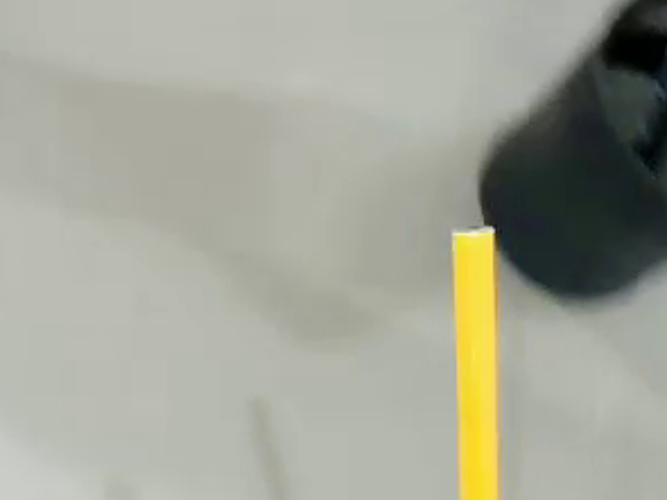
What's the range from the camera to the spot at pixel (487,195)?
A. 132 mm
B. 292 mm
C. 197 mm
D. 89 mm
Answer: B
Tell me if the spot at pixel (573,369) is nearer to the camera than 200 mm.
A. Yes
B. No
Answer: B
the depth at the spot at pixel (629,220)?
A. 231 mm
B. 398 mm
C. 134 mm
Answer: A
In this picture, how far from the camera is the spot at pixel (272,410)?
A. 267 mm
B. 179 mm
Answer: A
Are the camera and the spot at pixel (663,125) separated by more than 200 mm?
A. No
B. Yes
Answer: B
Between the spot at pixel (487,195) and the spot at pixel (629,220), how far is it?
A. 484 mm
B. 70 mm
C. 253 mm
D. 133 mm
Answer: B
